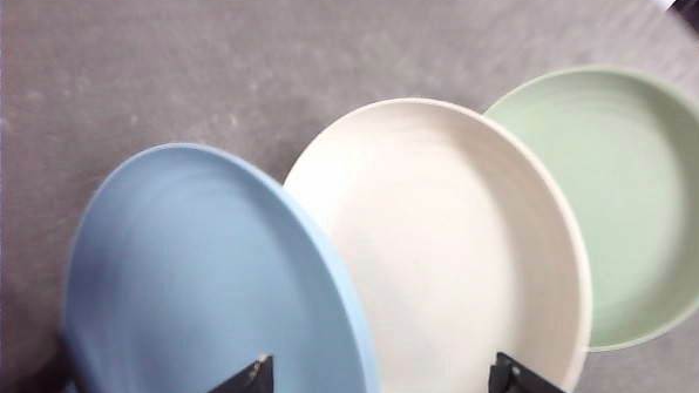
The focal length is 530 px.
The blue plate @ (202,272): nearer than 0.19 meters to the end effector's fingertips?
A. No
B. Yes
B.
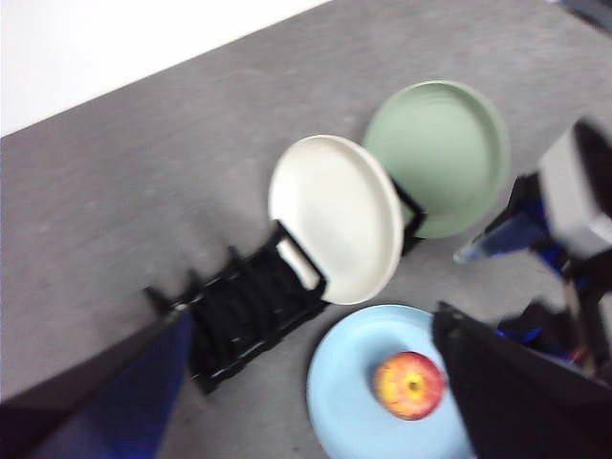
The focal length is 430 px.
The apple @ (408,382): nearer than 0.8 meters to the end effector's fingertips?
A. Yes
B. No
A.
